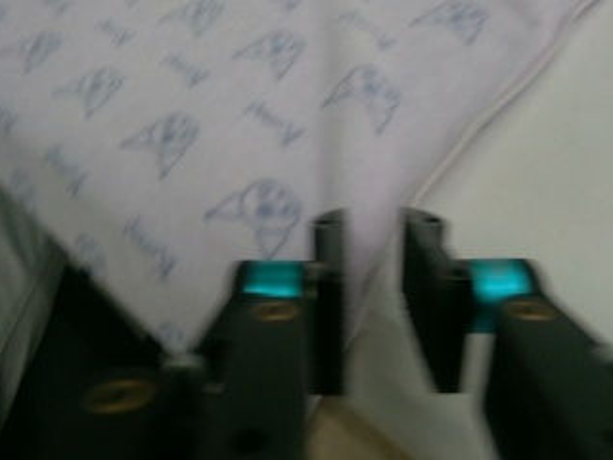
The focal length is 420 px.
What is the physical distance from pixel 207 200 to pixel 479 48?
121 millimetres

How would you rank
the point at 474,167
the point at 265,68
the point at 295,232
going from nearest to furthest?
the point at 295,232, the point at 474,167, the point at 265,68

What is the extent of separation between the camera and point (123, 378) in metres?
0.06

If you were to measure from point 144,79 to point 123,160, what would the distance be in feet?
0.15

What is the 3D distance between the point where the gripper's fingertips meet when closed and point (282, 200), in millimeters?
28

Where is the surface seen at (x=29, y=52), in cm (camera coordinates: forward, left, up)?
(19.9, 12.7, 8.2)

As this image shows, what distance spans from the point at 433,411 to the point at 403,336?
17 millimetres

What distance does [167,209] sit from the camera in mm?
125

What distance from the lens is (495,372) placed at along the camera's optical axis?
63 millimetres

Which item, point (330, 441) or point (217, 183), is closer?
point (330, 441)

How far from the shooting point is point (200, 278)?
11.0 centimetres

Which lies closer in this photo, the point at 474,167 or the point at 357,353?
the point at 357,353

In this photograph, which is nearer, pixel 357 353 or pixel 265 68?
pixel 357 353

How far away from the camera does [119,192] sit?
13.4cm

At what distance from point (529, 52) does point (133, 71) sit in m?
0.16

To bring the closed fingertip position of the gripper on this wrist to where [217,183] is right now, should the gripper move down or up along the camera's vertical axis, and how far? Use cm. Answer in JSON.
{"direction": "up", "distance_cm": 2.1}

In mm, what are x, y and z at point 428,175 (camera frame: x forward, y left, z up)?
(116, -35, 15)

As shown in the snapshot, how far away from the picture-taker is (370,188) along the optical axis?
0.12m

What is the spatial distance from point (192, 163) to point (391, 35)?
93mm

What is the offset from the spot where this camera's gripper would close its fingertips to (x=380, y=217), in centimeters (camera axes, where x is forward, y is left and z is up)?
(-0.3, -0.4, 1.0)

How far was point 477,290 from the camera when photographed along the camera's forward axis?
69mm

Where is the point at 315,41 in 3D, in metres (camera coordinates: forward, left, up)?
(0.167, -0.004, 0.076)

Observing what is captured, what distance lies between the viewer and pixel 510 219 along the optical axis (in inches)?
4.80

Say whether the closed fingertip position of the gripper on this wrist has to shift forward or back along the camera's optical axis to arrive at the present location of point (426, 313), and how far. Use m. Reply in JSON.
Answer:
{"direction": "back", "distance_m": 0.036}

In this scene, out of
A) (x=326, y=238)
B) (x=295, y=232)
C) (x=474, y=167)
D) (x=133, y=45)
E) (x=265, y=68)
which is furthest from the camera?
(x=133, y=45)

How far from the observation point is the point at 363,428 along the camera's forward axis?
0.10 meters

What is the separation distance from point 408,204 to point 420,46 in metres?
0.08
